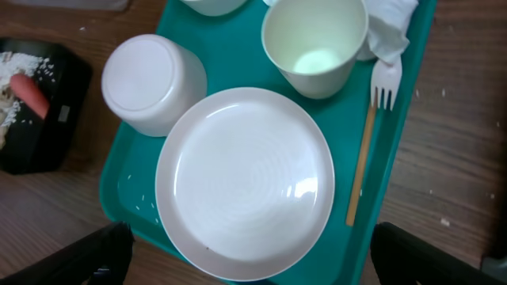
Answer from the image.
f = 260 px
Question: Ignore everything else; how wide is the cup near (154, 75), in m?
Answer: Roughly 0.103 m.

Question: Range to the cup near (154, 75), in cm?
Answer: Roughly 26.3 cm.

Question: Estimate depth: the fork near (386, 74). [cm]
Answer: Roughly 23.1 cm.

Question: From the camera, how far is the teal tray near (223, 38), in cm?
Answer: Roughly 31.3 cm.

